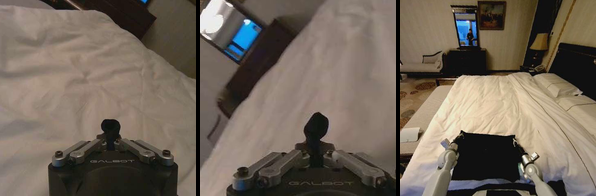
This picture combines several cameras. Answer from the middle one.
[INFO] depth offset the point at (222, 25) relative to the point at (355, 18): 2.82 m
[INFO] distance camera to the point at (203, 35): 3.39 m
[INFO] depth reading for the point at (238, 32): 3.40 m
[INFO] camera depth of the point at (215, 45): 3.44 m
